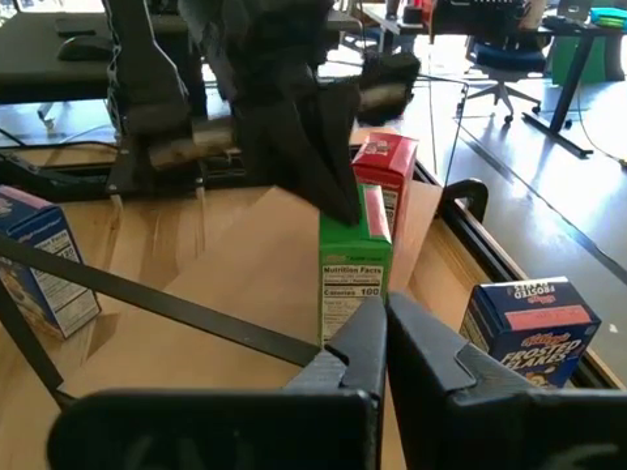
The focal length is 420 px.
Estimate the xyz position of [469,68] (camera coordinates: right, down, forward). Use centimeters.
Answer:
(122.8, -130.8, 323.6)

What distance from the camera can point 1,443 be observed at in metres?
0.320

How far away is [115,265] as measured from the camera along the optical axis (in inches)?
18.84

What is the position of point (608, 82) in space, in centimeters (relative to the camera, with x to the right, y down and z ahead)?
(260.0, -134.6, 352.7)

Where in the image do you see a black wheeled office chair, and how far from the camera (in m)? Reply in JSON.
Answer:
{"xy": [508, 59], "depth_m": 2.926}

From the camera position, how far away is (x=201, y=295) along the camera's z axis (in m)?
0.378

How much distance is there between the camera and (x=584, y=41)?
258.1 cm

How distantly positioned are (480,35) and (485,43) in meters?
0.950

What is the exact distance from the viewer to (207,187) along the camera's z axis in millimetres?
606

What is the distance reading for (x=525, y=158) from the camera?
2654 millimetres

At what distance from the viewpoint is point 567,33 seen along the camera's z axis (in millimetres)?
2235

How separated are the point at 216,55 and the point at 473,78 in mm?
3477

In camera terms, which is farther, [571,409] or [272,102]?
[272,102]

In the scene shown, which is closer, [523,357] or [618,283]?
[523,357]

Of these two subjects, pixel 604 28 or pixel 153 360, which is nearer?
pixel 153 360

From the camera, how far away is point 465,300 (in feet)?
1.433

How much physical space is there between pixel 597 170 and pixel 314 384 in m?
3.097

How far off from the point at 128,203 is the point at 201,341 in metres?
0.315
